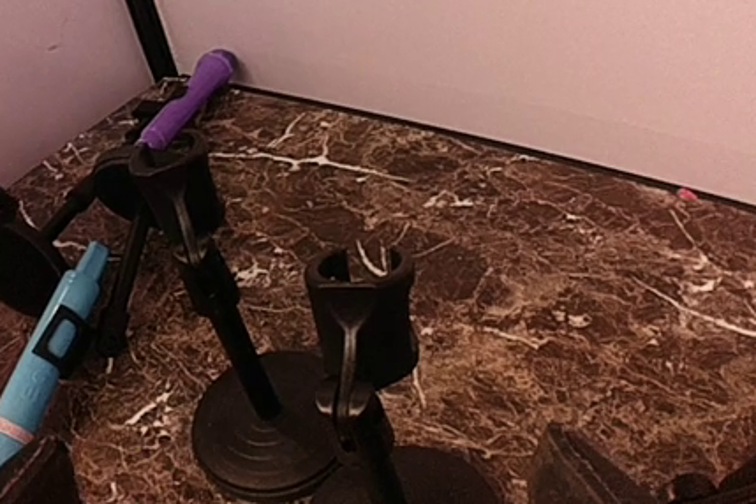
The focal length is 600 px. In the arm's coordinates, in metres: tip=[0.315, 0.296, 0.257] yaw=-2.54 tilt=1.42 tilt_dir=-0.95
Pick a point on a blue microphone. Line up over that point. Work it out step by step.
Blue microphone: at (59, 337)
Going straight down, the gripper lands: below the image
Offset right in the image ~ -0.219 m
Offset up in the image ~ 0.218 m
Image right, in the arm's axes = (cos(yaw), sin(yaw)) = (cos(-2.54), sin(-2.54)) = (-0.824, -0.566)
Image up, in the arm's axes = (-sin(yaw), cos(yaw)) = (0.566, -0.824)
Move = offset right * image right + offset up * image up = -0.219 * (-0.824, -0.566) + 0.218 * (0.566, -0.824) = (0.304, -0.056) m
Goal = tip + move = (0.315, 0.296) + (0.304, -0.056) = (0.619, 0.240) m
Distance to move = sqrt(0.304**2 + (-0.056)**2) = 0.309 m
Already lined up (within 0.02 m)? 0.309 >= 0.02, so no
